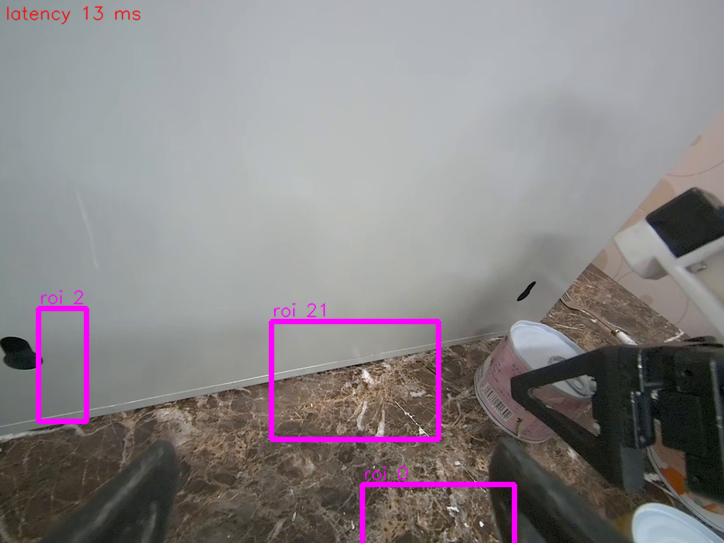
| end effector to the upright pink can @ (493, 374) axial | 148mm |
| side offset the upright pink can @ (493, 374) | 145mm right |
